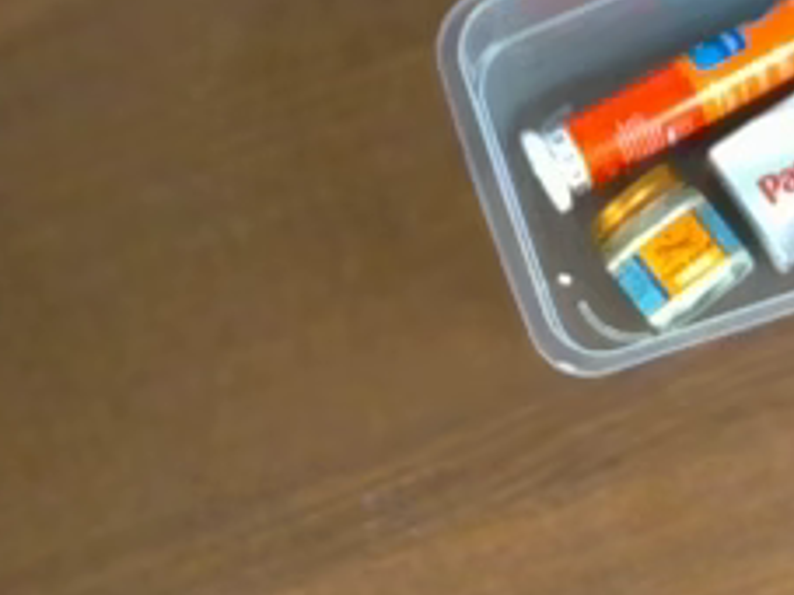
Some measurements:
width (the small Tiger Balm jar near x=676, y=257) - 44 mm
